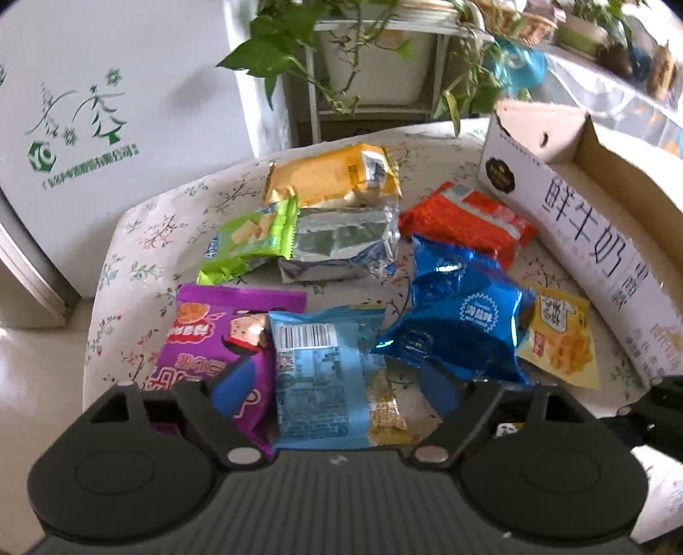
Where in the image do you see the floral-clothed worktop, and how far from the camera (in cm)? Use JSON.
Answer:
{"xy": [141, 239], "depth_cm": 28.2}

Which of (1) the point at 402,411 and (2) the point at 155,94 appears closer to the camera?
(1) the point at 402,411

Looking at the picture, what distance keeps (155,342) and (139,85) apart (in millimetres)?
287

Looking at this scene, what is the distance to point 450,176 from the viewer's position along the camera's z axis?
1.021 ft

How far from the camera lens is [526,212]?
0.24 metres

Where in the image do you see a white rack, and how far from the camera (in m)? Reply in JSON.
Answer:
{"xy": [313, 106], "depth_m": 0.536}

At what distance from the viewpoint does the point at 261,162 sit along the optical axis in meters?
0.35

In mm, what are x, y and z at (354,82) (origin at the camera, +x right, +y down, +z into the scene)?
(33, -403, 532)

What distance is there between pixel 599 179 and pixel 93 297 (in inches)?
38.75

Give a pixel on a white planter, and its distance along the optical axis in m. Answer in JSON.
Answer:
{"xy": [376, 64], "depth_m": 0.496}

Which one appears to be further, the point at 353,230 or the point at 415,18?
the point at 415,18

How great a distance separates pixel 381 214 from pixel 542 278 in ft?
0.46

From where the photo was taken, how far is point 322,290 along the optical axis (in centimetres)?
22.0

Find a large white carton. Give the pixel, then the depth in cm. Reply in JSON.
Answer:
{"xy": [106, 106], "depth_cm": 26.1}

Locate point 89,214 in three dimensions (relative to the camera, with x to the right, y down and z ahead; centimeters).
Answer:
(-40.3, -11.6, 38.8)

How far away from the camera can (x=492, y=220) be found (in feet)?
0.71

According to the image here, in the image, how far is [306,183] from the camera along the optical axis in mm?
253

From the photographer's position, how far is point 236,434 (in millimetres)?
67

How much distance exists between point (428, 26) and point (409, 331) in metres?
0.34

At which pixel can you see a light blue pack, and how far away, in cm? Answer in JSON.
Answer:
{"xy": [324, 375], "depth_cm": 14.9}

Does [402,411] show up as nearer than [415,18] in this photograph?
Yes

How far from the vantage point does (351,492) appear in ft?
0.16
